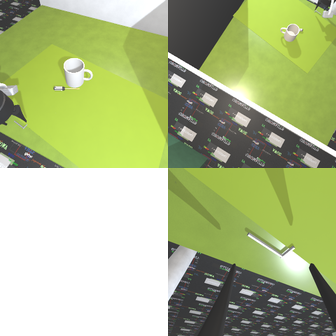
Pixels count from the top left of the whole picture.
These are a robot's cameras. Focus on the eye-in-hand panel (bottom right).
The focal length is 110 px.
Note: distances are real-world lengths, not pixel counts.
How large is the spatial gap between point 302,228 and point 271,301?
1522 millimetres

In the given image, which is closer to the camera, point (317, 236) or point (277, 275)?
point (317, 236)

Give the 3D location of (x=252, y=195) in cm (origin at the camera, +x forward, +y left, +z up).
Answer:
(8.7, 0.0, 4.3)

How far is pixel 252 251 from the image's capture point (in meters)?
0.124

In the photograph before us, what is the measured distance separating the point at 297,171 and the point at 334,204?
0.140 feet

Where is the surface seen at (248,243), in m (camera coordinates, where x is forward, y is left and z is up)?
(0.117, 0.003, 0.009)

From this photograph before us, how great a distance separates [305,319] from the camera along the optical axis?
184.3 centimetres

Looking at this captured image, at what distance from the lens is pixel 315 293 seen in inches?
7.05

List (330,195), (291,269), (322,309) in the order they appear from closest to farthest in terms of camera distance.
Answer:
(330,195) < (291,269) < (322,309)

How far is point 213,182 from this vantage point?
8.2cm

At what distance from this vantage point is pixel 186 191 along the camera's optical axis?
0.087 metres

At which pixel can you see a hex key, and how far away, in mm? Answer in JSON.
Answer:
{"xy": [269, 247], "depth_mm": 115}

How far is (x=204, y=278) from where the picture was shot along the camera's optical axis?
114.6cm

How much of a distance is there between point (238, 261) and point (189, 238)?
56 millimetres

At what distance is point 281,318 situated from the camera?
5.918ft

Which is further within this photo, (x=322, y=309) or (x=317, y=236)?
(x=322, y=309)

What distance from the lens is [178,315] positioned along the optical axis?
1678 mm
